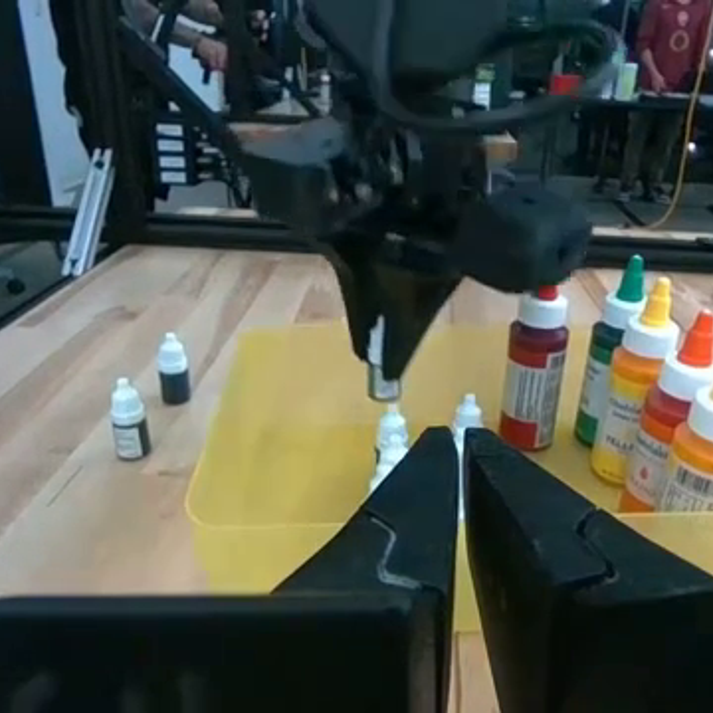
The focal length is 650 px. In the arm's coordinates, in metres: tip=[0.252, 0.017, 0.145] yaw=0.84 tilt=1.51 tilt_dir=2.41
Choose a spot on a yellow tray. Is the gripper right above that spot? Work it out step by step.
Yellow tray: at (278, 488)
Going straight down, the gripper lands: below the picture
Gap right in the picture ≈ -0.082 m
Gap up in the picture ≈ 0.205 m
Picture right, in the arm's axes = (cos(yaw), sin(yaw)) = (cos(0.84), sin(0.84)) = (0.667, 0.745)
Picture up, in the arm's axes = (-sin(yaw), cos(yaw)) = (-0.745, 0.667)
Move = gap right * picture right + gap up * picture up = -0.082 * (0.667, 0.745) + 0.205 * (-0.745, 0.667) = (-0.207, 0.076) m
Goal = tip + move = (0.252, 0.017) + (-0.207, 0.076) = (0.045, 0.093) m
Distance to move = sqrt((-0.207)^2 + 0.076^2) = 0.221 m
Lined up (within 0.02 m)? 0.221 >= 0.02, so no
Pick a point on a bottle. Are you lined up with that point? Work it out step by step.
Bottle: at (537, 329)
Going straight down, the gripper lands: below the picture
Gap right in the picture ≈ 0.064 m
Gap up in the picture ≈ 0.248 m
Picture right, in the arm's axes = (cos(yaw), sin(yaw)) = (cos(0.84), sin(0.84)) = (0.667, 0.745)
Picture up, in the arm's axes = (-sin(yaw), cos(yaw)) = (-0.745, 0.667)
Move = gap right * picture right + gap up * picture up = 0.064 * (0.667, 0.745) + 0.248 * (-0.745, 0.667) = (-0.142, 0.213) m
Goal = tip + move = (0.252, 0.017) + (-0.142, 0.213) = (0.110, 0.230) m
Distance to move = sqrt((-0.142)^2 + 0.213^2) = 0.256 m
Lined up (within 0.02 m)? 0.256 >= 0.02, so no
